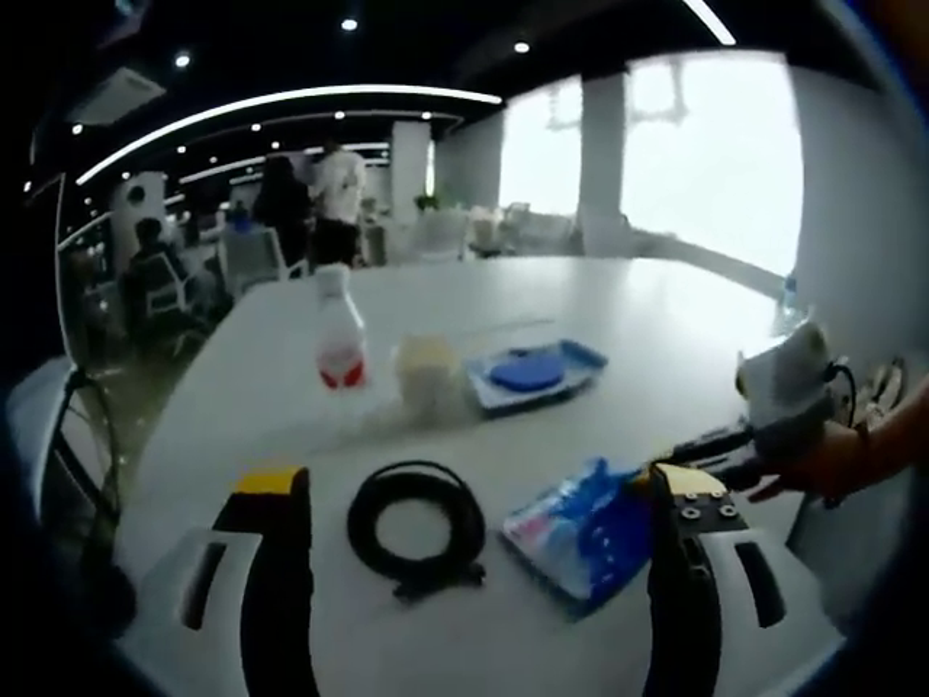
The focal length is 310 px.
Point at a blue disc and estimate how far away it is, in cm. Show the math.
Pixel: (530, 373)
Edge pixels: (489, 373), (563, 373)
Apparent size = 563 - 489 = 74 px
Physical size: about 10.3 cm
Depth = focal length * physical size / apparent size = 310 * 10.3 / 74 = 43.1 cm
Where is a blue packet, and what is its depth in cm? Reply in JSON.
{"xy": [582, 536], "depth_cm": 17.8}
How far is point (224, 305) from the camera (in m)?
2.194
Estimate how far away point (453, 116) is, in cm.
433.2
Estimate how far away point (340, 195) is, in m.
2.122
